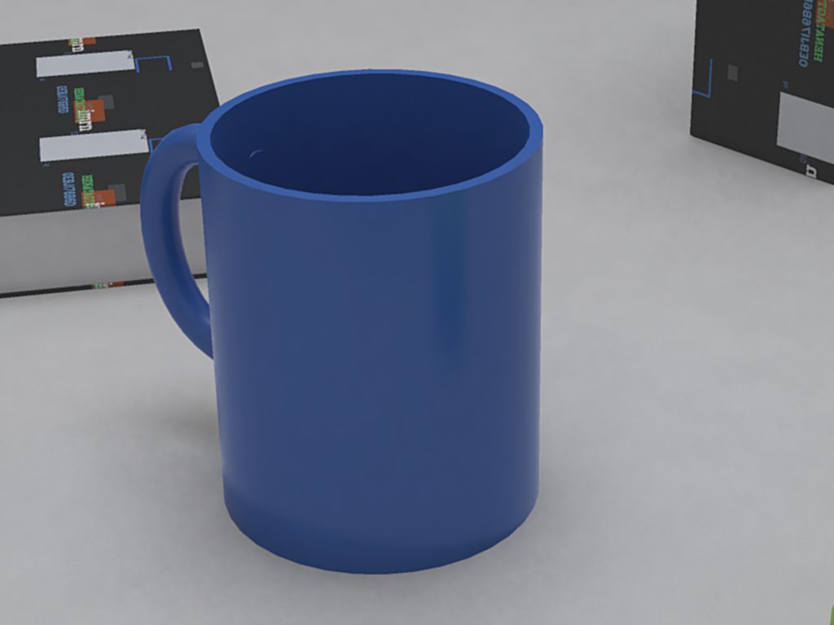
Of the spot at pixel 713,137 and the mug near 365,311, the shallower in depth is the mug near 365,311.
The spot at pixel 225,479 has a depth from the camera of 46.5 cm.
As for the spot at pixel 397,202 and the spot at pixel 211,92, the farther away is the spot at pixel 211,92.
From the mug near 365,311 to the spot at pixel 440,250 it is 2.1 cm.
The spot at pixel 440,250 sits 41.0 cm from the camera.
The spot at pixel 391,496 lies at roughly 43.5 cm from the camera.
